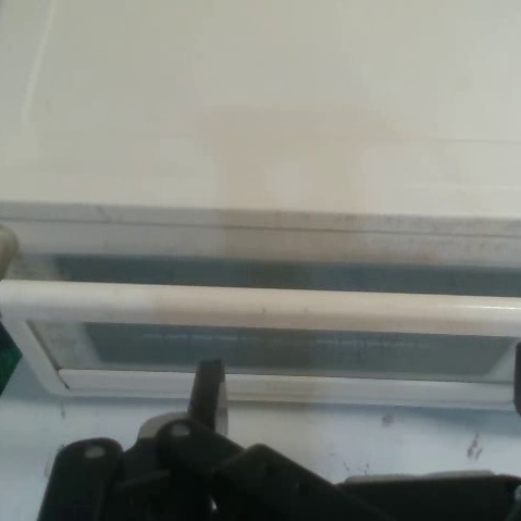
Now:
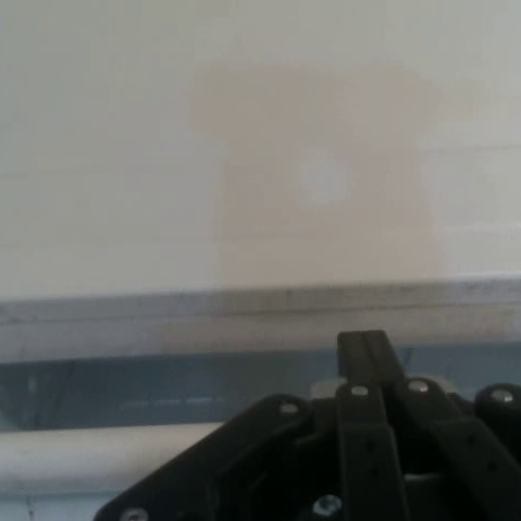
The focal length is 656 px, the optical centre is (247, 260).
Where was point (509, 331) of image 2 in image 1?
[413, 255]
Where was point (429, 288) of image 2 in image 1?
[362, 218]
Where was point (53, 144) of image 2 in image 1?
[135, 115]
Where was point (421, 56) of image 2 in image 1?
[374, 79]
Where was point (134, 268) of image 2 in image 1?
[184, 192]
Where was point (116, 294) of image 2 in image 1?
[172, 206]
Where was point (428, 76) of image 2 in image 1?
[377, 93]
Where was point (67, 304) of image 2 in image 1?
[142, 211]
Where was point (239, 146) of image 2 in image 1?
[253, 126]
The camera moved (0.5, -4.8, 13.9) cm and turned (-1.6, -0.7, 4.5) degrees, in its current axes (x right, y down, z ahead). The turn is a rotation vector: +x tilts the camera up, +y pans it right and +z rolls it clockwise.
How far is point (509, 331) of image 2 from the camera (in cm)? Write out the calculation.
In image 1: (413, 255)
Lens distortion: small
Corrected for the turn = (413, 255) rotated by (1.6, 0.7, -4.5) degrees = (420, 223)
Shift in y = 223 - 331 = -108 px
Pixels from centre = 223 - 260 = -37 px
Depth = (focal length * move down - pixels from centre * move ahead) / shift = (656 * (-4.8) - (-37) * 13.9) / (-108) = (-3148.8 - (-514.3)) / (-108) = -2634.5 / (-108) = 24.4 cm
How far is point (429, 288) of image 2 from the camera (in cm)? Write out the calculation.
In image 1: (362, 218)
Lens distortion: small
Corrected for the turn = (362, 218) rotated by (1.6, 0.7, -4.5) degrees = (366, 190)
Shift in y = 190 - 288 = -98 px
Pixels from centre = 190 - 260 = -70 px
Depth = (focal length * move down - pixels from centre * move ahead) / shift = (656 * (-4.8) - (-70) * 13.9) / (-98) = (-3148.8 - (-973)) / (-98) = -2175.8 / (-98) = 22.2 cm
